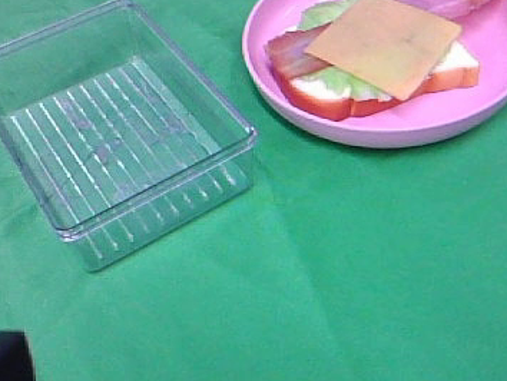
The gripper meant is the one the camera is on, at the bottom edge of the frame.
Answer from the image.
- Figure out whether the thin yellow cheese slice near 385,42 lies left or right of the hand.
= right
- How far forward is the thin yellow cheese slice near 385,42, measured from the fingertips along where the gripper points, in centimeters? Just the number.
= 41.4
